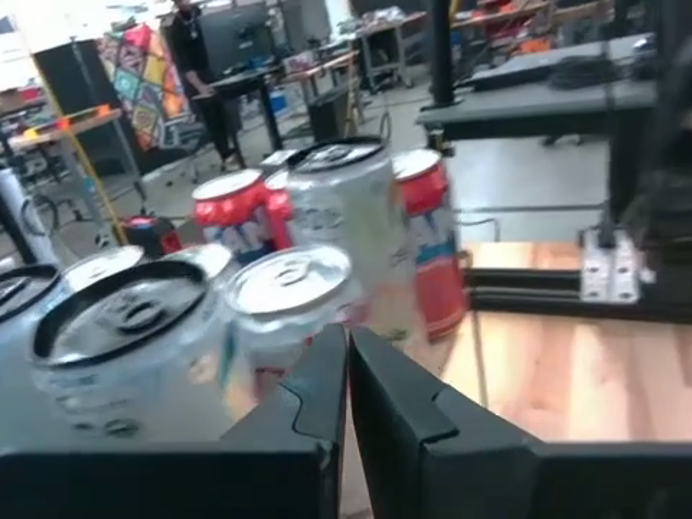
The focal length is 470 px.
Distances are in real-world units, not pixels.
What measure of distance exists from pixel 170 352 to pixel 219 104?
440.3 centimetres

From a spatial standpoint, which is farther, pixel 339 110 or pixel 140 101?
pixel 140 101

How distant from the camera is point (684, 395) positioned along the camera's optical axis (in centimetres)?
43.3

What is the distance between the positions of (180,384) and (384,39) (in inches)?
221.32

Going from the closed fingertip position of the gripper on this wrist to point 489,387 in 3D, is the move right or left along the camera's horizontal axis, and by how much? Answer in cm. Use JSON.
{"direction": "right", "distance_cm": 14.3}

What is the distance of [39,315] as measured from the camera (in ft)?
0.495

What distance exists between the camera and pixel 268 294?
7.43 inches

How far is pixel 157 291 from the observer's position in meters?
0.135

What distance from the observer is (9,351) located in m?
0.143

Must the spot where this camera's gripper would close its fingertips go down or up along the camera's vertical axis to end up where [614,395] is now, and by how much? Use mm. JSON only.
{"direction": "down", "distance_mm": 105}

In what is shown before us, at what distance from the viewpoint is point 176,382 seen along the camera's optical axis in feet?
0.387

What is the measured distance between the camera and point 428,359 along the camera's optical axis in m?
0.294

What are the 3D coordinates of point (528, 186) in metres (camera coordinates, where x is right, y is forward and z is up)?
(1.086, 2.905, 0.436)

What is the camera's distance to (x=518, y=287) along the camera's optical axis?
60.3 centimetres

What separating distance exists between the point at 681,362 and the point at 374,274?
39.0 centimetres

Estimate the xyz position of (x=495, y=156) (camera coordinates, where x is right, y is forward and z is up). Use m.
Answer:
(1.072, 3.493, 0.747)

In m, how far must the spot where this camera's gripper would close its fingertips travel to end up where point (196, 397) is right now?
0.047

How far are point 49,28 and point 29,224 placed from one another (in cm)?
280.8

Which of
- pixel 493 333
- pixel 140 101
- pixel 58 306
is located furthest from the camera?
pixel 140 101

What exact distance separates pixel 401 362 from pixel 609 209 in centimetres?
70.8

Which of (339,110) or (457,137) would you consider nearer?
(457,137)

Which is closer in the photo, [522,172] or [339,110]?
[522,172]

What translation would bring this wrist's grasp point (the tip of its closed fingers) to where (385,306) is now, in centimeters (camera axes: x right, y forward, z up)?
(2.0, 13.6, -0.4)

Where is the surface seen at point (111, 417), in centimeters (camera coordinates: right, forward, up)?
(-5.9, 11.2, -4.0)

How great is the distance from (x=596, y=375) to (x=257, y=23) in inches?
166.78

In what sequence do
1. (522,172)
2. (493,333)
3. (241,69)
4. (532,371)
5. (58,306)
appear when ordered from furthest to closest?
(241,69)
(522,172)
(493,333)
(532,371)
(58,306)

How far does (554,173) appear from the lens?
9.817ft
